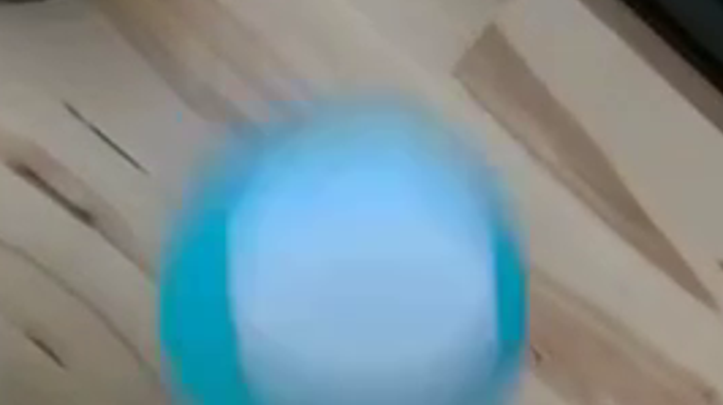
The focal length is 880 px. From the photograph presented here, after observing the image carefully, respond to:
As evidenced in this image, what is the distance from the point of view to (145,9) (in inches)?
9.85

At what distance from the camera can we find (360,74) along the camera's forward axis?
0.843 feet

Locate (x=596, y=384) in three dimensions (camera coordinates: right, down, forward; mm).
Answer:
(68, 54, 260)

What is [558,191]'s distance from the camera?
0.861ft

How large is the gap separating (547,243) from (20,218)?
151 mm

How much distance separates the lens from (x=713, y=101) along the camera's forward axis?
270 millimetres

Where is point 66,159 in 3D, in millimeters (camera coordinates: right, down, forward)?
(-83, -12, 245)

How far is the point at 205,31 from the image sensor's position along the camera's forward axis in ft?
0.827

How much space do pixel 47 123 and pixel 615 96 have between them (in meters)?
0.162

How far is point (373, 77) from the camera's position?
25.8 centimetres

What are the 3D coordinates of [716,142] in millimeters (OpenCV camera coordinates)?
(101, -16, 269)

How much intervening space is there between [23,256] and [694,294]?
19.4cm

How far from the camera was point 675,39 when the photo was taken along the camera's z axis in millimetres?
269

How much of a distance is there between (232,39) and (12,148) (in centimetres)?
6.9

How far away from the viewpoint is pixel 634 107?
0.875ft

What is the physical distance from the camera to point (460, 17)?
0.262 metres

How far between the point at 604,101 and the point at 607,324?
0.064 m
